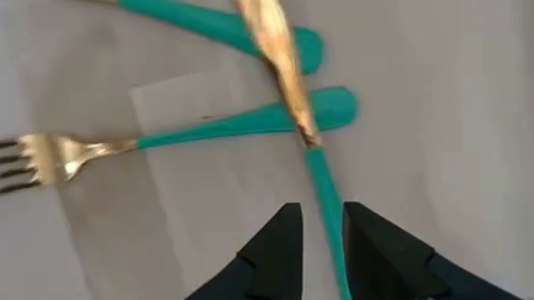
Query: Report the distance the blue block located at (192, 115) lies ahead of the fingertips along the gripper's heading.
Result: blue block not found
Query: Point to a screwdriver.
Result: not in this picture
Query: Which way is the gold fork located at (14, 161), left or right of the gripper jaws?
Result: left
